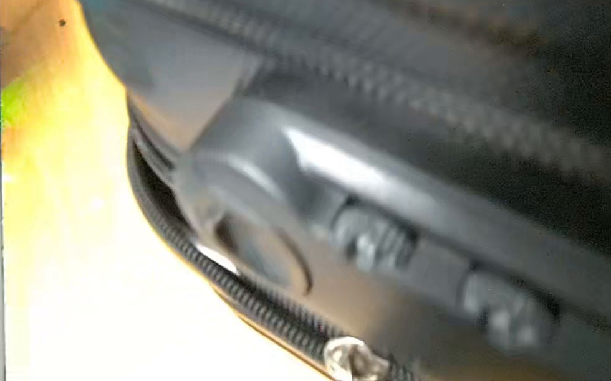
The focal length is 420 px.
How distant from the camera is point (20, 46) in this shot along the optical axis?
34.2 cm

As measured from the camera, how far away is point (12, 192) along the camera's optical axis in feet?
0.871

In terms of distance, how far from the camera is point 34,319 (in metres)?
0.223

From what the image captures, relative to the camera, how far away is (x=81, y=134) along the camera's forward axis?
0.287m

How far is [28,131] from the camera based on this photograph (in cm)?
29.2

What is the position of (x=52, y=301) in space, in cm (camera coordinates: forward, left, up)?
(22.6, 13.1, -5.3)

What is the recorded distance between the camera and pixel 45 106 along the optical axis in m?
0.304

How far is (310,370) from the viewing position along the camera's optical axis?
19.4 centimetres

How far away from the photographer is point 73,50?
33.4cm

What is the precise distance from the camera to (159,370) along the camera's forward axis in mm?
202
